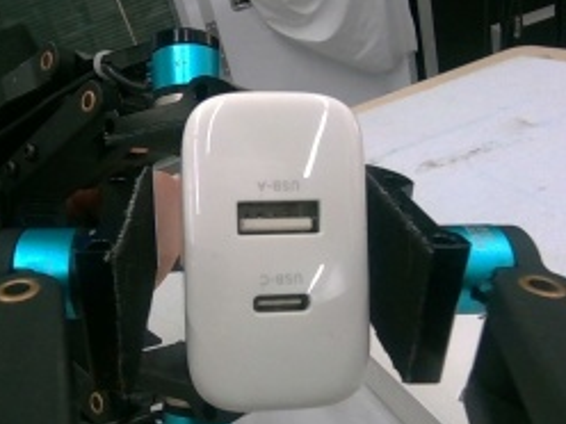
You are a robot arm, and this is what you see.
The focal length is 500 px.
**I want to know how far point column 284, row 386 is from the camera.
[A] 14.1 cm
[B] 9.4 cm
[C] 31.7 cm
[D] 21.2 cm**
[B]

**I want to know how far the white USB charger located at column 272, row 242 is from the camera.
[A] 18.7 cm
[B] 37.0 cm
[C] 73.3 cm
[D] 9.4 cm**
[D]

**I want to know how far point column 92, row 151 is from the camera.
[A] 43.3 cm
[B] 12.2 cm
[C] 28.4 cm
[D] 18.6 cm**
[B]

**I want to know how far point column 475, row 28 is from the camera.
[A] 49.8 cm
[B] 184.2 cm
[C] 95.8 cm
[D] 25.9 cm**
[B]

